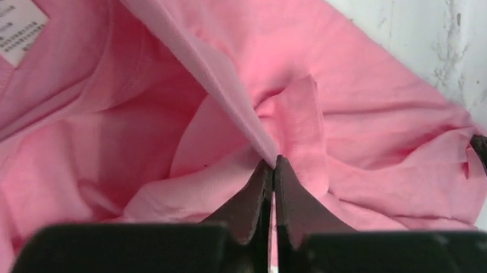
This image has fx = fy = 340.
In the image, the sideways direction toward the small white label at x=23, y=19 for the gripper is left.
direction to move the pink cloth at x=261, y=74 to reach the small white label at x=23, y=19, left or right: left
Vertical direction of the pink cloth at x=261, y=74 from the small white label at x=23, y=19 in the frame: down
